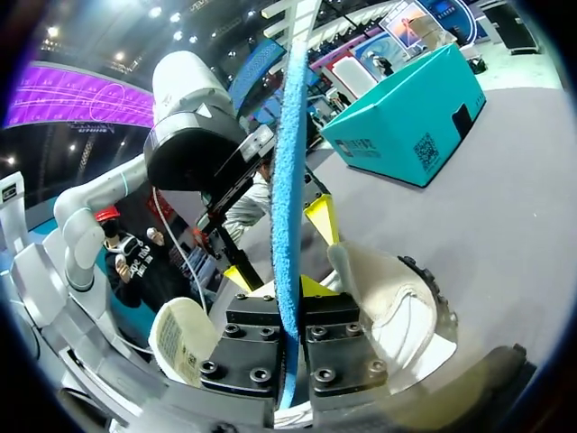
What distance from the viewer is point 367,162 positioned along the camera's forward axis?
393mm

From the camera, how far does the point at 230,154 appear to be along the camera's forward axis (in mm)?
158

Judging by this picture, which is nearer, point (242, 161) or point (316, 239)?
point (242, 161)

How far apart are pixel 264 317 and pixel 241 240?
94.5cm

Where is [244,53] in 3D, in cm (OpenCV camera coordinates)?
(-186.7, -600.6, 550.2)

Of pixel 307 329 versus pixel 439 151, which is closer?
pixel 307 329

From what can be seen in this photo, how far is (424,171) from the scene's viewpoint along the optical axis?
8.91 inches

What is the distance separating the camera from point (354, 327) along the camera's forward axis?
62mm

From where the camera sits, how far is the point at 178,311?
100 mm

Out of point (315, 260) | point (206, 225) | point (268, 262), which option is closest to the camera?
point (206, 225)

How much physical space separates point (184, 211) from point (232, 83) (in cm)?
530.1

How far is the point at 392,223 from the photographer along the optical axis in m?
0.244

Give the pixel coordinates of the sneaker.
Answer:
(398, 299)

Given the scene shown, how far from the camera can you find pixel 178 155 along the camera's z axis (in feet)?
0.401

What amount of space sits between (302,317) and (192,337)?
91 millimetres

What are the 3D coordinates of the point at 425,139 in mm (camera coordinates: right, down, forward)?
(190, -98, 212)

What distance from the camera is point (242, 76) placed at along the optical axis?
6076mm

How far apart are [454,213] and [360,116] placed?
0.622 feet
